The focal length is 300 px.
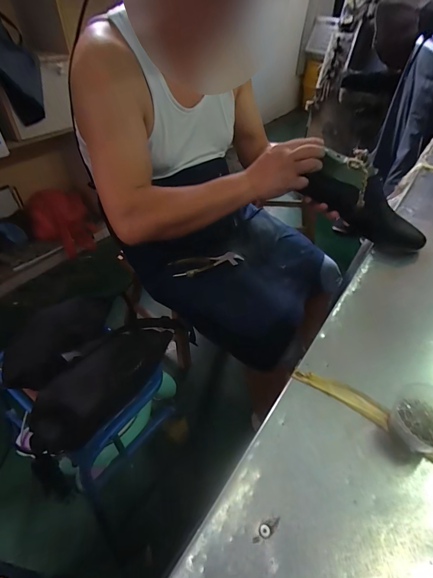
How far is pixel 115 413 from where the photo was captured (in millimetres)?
531

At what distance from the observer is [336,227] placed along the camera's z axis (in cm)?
197.0

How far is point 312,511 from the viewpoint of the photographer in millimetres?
281

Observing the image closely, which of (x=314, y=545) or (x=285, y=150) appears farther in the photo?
(x=285, y=150)

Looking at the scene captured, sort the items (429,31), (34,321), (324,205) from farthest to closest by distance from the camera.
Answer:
1. (429,31)
2. (34,321)
3. (324,205)

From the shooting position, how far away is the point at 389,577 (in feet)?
0.817

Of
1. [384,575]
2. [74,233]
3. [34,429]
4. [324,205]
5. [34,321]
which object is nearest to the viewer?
[384,575]

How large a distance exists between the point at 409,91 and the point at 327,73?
0.747 metres

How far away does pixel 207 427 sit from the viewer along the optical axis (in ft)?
3.501

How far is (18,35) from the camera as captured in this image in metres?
1.428

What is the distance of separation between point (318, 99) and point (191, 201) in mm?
2175

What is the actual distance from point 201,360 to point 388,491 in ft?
3.205

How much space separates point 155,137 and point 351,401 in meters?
0.558

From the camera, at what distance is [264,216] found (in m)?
0.888

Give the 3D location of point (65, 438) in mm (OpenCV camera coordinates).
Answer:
(-235, 233, 475)

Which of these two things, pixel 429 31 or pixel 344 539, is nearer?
pixel 344 539

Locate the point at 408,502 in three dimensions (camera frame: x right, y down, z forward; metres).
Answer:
(0.180, 0.200, 0.286)

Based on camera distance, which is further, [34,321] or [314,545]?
[34,321]

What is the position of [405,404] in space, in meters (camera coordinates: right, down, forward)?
(0.200, 0.123, 0.322)

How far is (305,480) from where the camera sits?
0.298 m

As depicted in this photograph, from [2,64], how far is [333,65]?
1.890 m

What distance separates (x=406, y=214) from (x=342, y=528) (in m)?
0.647

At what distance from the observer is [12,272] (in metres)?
1.614
